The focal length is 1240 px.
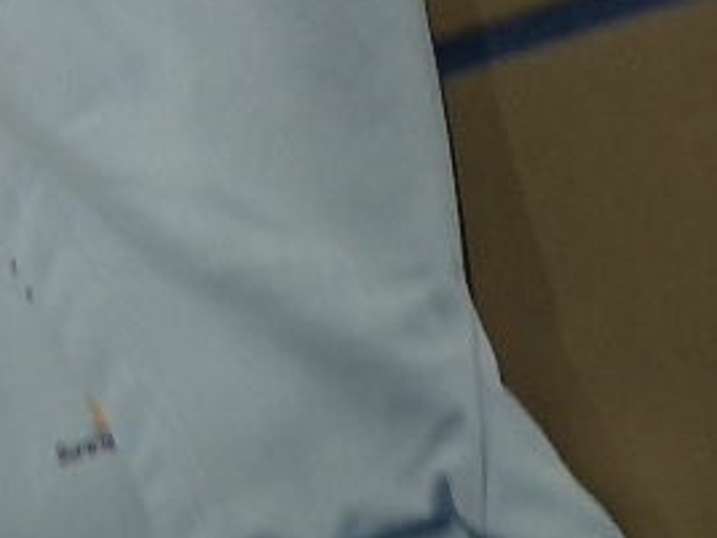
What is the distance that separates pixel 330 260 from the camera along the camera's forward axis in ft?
1.081

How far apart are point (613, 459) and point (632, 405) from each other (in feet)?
0.047

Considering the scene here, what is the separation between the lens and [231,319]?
1.118 feet

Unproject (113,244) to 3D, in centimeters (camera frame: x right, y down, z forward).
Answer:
(-6.9, -0.7, 35.9)

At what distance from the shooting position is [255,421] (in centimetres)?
33.7

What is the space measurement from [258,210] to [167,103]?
4.2 centimetres

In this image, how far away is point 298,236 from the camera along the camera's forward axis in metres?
0.333

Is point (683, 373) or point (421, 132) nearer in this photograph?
point (683, 373)

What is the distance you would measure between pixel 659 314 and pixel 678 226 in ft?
0.072

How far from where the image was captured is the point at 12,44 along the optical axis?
14.90 inches

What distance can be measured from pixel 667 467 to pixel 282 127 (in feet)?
0.443

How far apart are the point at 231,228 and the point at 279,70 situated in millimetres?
44

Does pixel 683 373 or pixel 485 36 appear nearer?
pixel 683 373

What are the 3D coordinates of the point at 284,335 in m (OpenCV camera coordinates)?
(-0.020, 0.018, 0.334)

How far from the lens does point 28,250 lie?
1.222 ft

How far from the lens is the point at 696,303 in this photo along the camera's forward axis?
0.294 m

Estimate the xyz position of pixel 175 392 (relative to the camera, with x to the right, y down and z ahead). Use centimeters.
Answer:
(-5.1, 3.4, 34.8)

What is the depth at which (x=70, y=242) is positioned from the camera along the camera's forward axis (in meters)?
0.366

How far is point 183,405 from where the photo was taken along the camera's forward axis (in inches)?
13.65

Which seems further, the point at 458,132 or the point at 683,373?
the point at 458,132

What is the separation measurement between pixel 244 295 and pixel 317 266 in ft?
0.075
